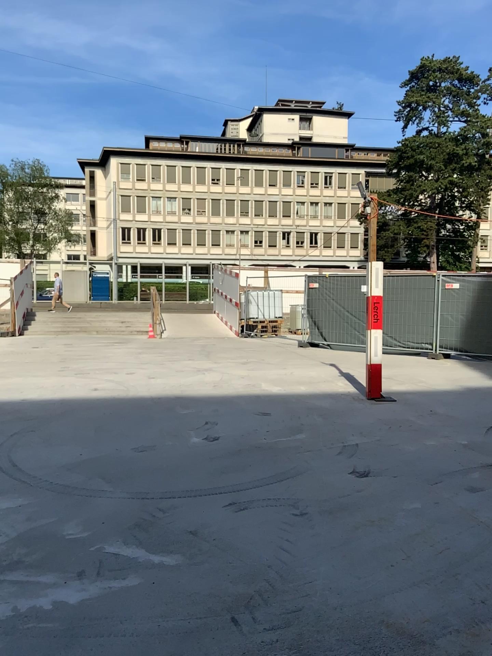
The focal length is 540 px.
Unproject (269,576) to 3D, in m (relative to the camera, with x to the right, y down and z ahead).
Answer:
(0.13, 1.42, 3.02)

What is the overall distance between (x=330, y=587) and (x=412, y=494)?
1.53m

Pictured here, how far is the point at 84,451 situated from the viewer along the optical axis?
195 inches

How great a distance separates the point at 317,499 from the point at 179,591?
5.06 feet

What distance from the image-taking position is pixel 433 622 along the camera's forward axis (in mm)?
2607

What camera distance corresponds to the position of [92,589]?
2863 millimetres

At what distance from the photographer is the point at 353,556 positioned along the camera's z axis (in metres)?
3.24

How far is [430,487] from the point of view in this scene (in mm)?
4348

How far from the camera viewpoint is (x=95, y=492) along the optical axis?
164 inches

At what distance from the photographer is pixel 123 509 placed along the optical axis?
3.88m

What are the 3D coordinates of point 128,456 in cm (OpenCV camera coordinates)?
(-105, 121, 488)

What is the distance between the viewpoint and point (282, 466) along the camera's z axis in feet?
15.7

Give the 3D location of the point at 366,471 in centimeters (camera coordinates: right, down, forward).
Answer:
(104, 130, 468)

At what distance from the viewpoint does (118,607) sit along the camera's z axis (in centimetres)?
270
